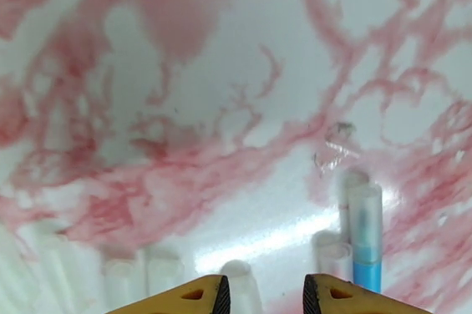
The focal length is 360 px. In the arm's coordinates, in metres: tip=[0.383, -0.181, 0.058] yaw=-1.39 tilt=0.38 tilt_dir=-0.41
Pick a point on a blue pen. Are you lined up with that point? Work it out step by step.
Blue pen: pixel (363, 197)
Where the gripper would land: (244, 213)
Error right in the image ≈ 0.051 m
Error up in the image ≈ 0.003 m
Image right, in the arm's axes = (cos(yaw), sin(yaw)) = (cos(-1.39), sin(-1.39)) = (0.180, -0.984)
Image up, in the arm's axes = (-sin(yaw), cos(yaw)) = (0.984, 0.180)
Move = error right × image right + error up × image up = 0.051 × (0.180, -0.984) + 0.003 × (0.984, 0.180) = (0.012, -0.050) m
New position = tip + move = (0.383, -0.181) + (0.012, -0.050) = (0.395, -0.231) m
Length of the move = √(0.012² + (-0.050)²) = 0.051 m
Lined up (within 0.02 m)? 0.051 ≥ 0.02, so no
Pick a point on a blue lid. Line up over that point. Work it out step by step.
Blue lid: pixel (366, 275)
Where the gripper would land: (244, 213)
Error right in the image ≈ 0.055 m
Error up in the image ≈ -0.035 m
Image right, in the arm's axes = (cos(yaw), sin(yaw)) = (cos(-1.39), sin(-1.39)) = (0.180, -0.984)
Image up, in the arm's axes = (-sin(yaw), cos(yaw)) = (0.984, 0.180)
Move = error right × image right + error up × image up = 0.055 × (0.180, -0.984) + (-0.035) × (0.984, 0.180) = (-0.025, -0.060) m
New position = tip + move = (0.383, -0.181) + (-0.025, -0.060) = (0.358, -0.241) m
Length of the move = √((-0.025)² + (-0.060)²) = 0.065 m
Lined up to begin with (within 0.02 m)? 0.065 ≥ 0.02, so no
